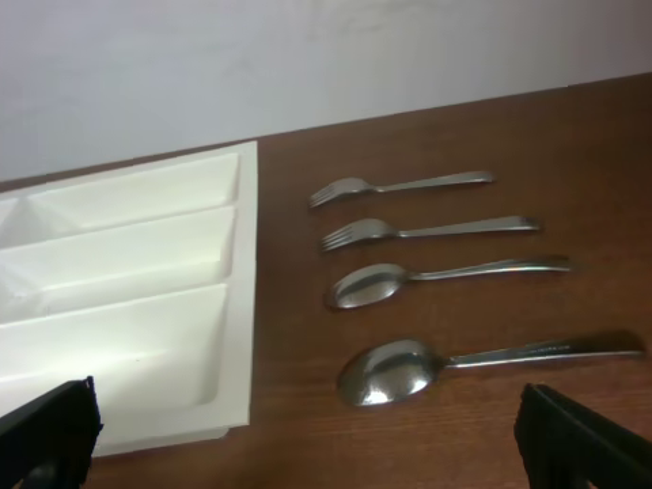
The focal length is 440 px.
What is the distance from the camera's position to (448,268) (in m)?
0.356

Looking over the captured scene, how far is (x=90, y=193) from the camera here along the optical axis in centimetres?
46.8

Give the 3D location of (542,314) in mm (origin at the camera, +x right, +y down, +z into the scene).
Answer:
(147, 48, 308)

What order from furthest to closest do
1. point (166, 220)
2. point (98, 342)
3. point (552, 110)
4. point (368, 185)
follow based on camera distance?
point (552, 110) > point (368, 185) > point (166, 220) > point (98, 342)

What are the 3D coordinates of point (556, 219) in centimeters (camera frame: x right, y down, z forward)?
(19.4, -2.1, 38.2)

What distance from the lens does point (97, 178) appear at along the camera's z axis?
466 mm

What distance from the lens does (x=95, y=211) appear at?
47.9 centimetres

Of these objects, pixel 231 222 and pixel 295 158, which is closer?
pixel 231 222

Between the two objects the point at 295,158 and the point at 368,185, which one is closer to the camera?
the point at 368,185

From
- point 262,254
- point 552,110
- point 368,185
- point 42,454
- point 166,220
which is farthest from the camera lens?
point 552,110

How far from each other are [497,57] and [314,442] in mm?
520

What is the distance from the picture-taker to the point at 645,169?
16.50 inches

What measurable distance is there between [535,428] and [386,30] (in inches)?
21.42

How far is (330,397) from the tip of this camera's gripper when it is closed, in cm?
19.8

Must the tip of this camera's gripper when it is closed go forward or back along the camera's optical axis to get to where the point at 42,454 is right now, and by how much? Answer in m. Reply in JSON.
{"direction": "back", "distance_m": 0.020}

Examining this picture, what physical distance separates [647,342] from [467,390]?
0.115 metres

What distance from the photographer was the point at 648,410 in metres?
0.247

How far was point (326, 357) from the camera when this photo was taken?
30.7cm

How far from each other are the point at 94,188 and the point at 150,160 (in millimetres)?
161

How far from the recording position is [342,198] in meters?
0.461

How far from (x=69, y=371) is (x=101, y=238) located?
0.388ft

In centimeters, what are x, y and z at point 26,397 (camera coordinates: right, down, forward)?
(-22.9, 11.7, 32.3)

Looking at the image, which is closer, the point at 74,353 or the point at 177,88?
the point at 74,353

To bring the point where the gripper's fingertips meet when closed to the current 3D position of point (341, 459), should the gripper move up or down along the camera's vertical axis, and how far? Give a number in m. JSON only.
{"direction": "down", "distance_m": 0.087}

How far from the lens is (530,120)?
53.1 centimetres

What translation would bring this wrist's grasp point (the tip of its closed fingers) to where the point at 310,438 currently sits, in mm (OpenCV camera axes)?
(-4, 81, 168)

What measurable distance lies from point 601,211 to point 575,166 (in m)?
0.076
